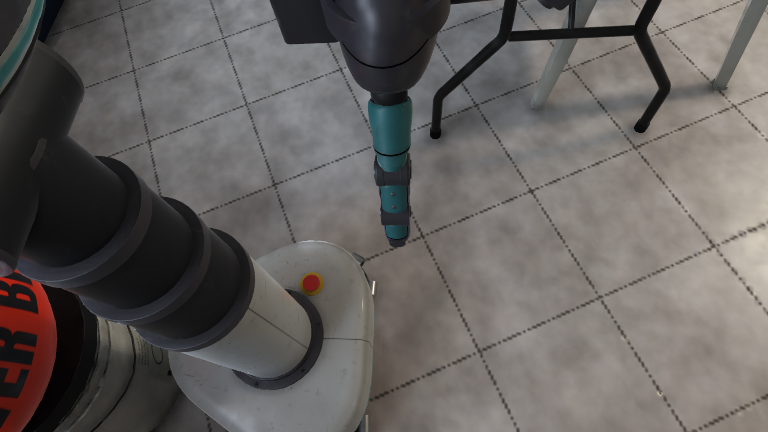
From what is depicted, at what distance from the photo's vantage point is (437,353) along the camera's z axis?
1077 mm

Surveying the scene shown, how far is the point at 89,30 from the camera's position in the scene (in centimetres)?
166.3

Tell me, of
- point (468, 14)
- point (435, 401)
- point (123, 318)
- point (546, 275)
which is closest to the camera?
point (123, 318)

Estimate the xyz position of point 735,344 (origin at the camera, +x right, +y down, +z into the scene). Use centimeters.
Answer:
(78.9, 28.9, 102.8)

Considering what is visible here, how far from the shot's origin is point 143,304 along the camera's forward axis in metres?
0.433

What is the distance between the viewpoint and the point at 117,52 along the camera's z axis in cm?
160.1

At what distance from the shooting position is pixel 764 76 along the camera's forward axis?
132.3 cm

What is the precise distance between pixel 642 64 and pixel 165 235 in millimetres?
1454

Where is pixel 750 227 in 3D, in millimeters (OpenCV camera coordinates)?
(911, 29, 1138)

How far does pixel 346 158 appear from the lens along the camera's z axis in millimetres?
1330

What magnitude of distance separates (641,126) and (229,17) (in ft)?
4.551

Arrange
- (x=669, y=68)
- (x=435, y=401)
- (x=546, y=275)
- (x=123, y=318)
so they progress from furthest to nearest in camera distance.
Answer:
(x=669, y=68) → (x=546, y=275) → (x=435, y=401) → (x=123, y=318)

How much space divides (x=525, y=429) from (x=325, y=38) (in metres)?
1.036

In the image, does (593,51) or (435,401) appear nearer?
(435,401)

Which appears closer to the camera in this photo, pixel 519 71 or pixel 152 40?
pixel 519 71

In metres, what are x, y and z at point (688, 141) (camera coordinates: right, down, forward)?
(0.835, -0.204, 1.255)

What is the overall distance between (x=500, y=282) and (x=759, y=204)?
0.692 metres

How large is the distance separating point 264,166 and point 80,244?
40.30 inches

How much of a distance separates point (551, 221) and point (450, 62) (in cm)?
60.6

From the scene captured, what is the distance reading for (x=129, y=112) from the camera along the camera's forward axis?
1479mm

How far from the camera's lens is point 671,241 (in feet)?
3.743

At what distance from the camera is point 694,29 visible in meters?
1.419

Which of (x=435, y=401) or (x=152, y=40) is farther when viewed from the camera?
(x=152, y=40)
